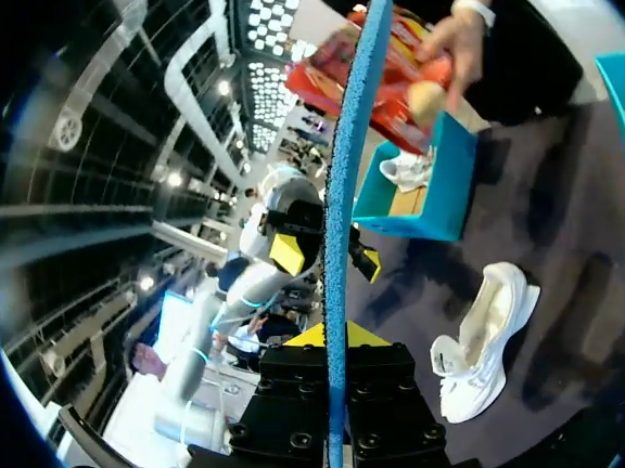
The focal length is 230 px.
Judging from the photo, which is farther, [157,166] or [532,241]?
[157,166]

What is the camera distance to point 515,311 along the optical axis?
0.711 feet

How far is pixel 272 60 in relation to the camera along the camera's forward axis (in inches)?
226.99

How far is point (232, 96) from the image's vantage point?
6490 millimetres

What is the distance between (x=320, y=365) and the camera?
72mm

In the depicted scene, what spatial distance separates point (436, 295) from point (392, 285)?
0.615 ft

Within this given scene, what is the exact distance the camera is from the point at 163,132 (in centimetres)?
469.0

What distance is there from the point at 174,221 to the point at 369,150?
6427 mm

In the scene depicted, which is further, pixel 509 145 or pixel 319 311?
pixel 319 311

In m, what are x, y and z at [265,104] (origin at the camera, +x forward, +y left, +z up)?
(6.815, 1.720, 4.406)

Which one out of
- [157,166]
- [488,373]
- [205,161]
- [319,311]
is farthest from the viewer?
[205,161]

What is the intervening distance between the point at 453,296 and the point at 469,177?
29.6 centimetres

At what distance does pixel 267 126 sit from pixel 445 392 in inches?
320.96

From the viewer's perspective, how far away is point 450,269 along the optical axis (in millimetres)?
449

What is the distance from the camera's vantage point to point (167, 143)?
507.0cm

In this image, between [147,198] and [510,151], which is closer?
[510,151]

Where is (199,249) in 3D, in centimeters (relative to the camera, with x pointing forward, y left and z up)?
(611.9, 334.2, -44.1)

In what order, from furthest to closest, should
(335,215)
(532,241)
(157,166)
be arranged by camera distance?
(157,166) → (532,241) → (335,215)

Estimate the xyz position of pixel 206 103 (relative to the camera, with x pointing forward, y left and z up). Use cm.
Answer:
(572.0, 340.2, 402.0)

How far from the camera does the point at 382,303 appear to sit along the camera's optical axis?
0.652 meters

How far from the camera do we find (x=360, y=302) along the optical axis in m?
0.770

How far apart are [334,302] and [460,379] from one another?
31.3 centimetres

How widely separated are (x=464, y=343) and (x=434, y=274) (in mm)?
255
